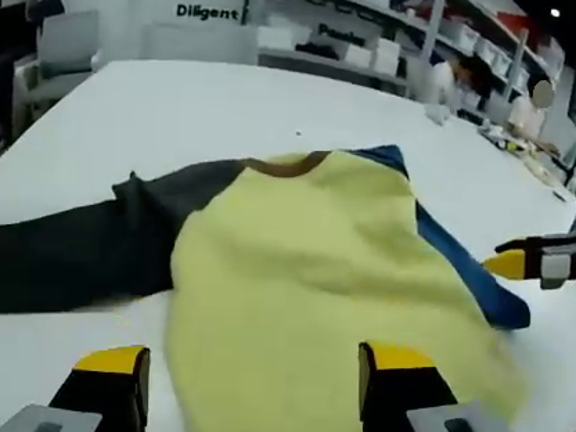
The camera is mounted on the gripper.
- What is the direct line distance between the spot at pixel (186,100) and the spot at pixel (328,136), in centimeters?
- I'd say 29.2 cm.
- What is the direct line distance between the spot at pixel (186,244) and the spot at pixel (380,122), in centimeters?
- I'd say 62.8 cm.
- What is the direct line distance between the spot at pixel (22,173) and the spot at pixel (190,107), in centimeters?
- I'd say 32.9 cm.
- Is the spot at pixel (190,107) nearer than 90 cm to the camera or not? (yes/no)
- Yes.
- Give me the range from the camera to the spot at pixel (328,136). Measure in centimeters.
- About 52.4 cm from the camera.
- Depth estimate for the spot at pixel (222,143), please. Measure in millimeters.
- The camera is 412 mm from the spot at pixel (222,143).
